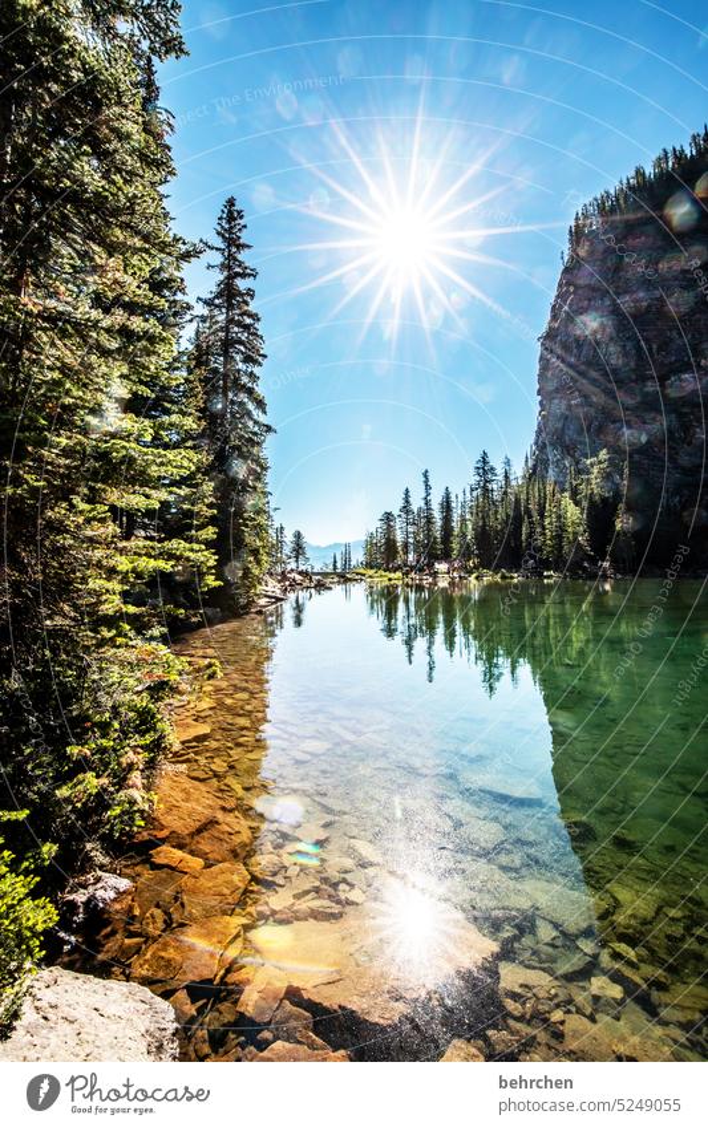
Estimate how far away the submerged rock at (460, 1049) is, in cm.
346.1
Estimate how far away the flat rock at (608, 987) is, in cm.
406.2
